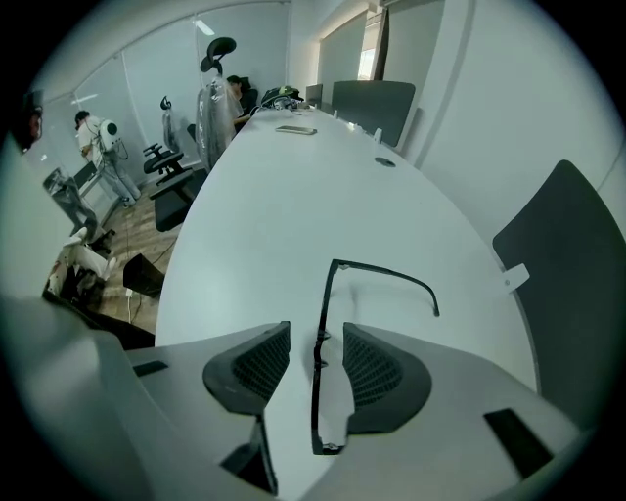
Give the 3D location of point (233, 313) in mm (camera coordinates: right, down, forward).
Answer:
(-86, 65, 136)

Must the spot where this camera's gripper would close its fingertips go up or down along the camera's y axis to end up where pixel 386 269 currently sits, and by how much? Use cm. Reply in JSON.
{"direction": "up", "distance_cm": 3.0}

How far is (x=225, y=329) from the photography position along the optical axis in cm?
12.6

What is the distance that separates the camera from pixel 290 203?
238 millimetres

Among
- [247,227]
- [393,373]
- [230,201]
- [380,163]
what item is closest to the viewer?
[393,373]

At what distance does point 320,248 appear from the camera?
191mm

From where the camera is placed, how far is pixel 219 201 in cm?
23.4

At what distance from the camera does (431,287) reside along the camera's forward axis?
16.8 cm

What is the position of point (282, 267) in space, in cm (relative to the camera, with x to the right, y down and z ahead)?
(-4.0, 1.9, 17.1)

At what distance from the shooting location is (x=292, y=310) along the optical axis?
0.473 ft

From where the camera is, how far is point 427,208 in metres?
0.269

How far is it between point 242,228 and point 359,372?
21.6cm

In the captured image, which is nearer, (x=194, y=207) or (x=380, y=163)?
(x=194, y=207)

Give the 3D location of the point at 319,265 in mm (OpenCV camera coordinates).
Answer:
(4, 17, 176)

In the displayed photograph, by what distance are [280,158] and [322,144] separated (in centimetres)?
18.3

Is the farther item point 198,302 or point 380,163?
point 380,163

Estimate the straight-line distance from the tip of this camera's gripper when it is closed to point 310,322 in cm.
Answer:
3.7

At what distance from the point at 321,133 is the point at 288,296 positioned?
657 millimetres

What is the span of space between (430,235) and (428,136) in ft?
1.407

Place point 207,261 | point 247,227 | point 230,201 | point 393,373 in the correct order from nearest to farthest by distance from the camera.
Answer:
1. point 393,373
2. point 207,261
3. point 247,227
4. point 230,201

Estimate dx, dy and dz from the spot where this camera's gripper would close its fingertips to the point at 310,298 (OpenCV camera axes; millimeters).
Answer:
(2, -3, 46)

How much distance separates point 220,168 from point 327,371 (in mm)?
452

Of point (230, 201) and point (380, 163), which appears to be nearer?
point (230, 201)

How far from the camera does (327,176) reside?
0.298 metres

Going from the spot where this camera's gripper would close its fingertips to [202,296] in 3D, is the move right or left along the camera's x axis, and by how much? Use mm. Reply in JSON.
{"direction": "left", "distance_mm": 122}

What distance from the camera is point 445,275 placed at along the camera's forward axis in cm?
17.9

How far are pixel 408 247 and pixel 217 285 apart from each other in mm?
265
